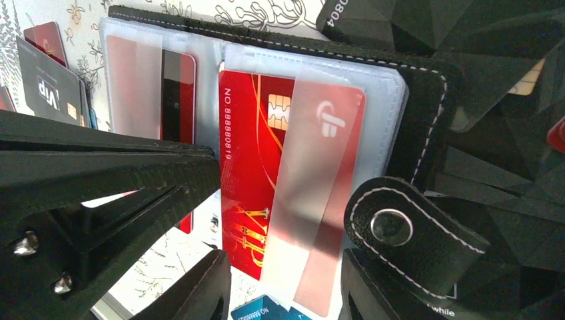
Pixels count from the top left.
Input: If the gripper shifted slightly left, as seen from its camera, would its distance to the black VIP card @ (52, 85) become larger or smaller?
Output: smaller
Input: Suppose you stand behind the camera facing the same way. Which shoulder, right or left, is the red VIP card @ (42, 36) closer to?
Output: left
